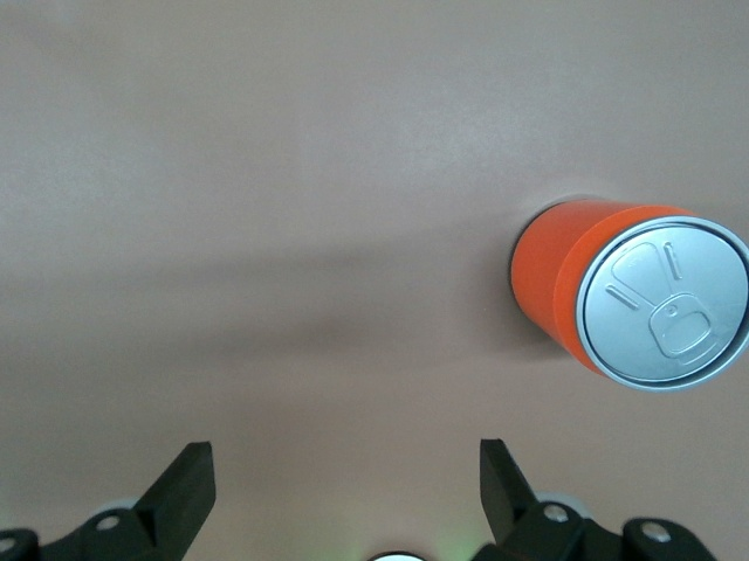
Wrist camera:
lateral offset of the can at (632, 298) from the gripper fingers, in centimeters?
24.1 cm right

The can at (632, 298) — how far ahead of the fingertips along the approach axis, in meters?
0.240 m

